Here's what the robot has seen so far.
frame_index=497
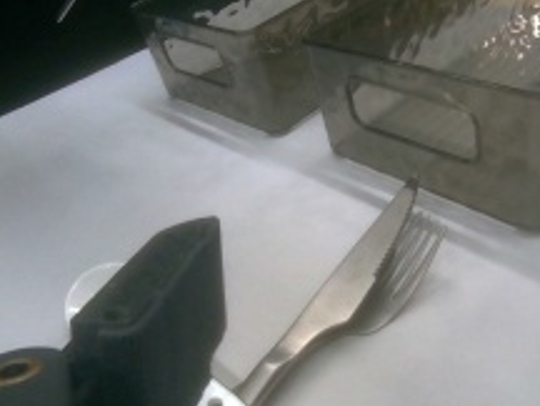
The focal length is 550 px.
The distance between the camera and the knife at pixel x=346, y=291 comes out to 23.3 cm.
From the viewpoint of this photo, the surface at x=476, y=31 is 40.0 cm away.
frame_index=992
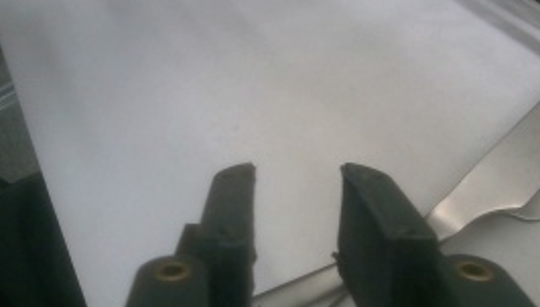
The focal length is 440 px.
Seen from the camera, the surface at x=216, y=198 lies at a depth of 9.0 cm.
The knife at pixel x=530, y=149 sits 15.9 cm from the camera.
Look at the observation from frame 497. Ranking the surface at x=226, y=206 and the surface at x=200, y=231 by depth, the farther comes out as the surface at x=226, y=206.
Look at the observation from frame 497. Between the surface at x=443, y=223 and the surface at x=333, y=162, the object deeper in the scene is the surface at x=333, y=162.
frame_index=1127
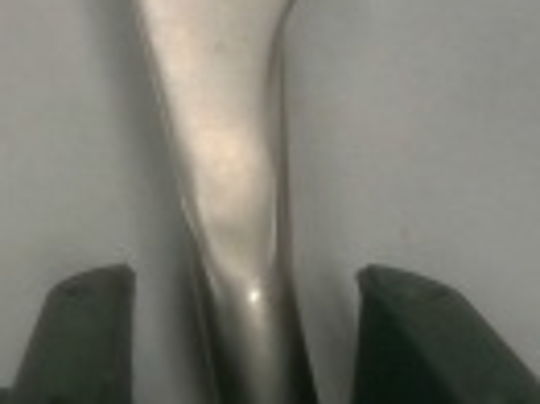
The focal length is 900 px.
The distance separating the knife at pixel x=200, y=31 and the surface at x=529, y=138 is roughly 4.6 cm.
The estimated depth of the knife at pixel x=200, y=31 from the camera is 10.3 cm.
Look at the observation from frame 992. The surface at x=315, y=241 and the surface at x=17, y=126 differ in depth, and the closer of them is the surface at x=315, y=241.
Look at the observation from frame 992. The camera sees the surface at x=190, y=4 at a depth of 26.3 cm.
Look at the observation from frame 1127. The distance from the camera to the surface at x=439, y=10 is 12.2 cm.
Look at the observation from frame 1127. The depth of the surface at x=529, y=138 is 12.1 cm.
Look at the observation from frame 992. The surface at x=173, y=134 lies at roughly 20.7 cm from the camera.
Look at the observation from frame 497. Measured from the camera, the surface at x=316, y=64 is 30.3 cm away.
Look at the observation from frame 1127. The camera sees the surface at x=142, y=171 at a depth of 11.6 cm.
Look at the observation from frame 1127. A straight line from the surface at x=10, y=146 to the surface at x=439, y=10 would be 5.8 cm long.
